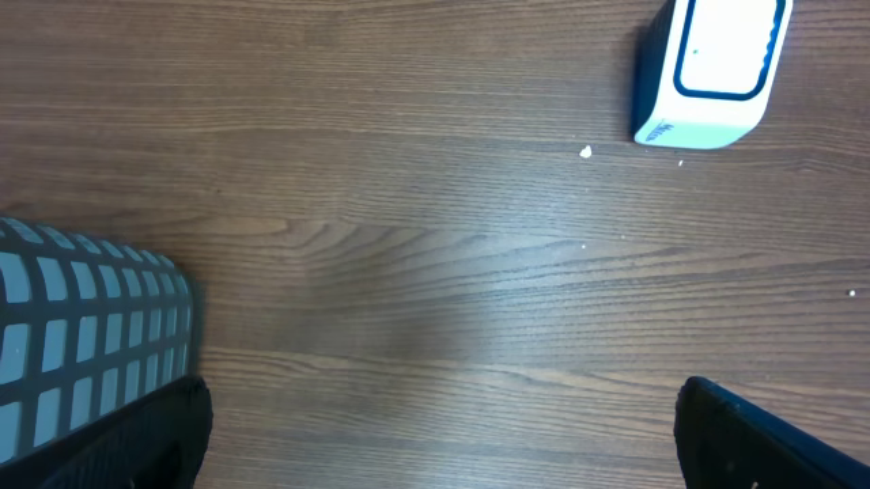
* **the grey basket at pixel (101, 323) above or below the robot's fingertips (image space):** above
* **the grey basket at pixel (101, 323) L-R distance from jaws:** left by 0.20m
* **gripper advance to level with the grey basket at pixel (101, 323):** 0.14m
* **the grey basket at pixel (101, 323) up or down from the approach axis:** down
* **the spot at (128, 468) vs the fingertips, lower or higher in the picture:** lower
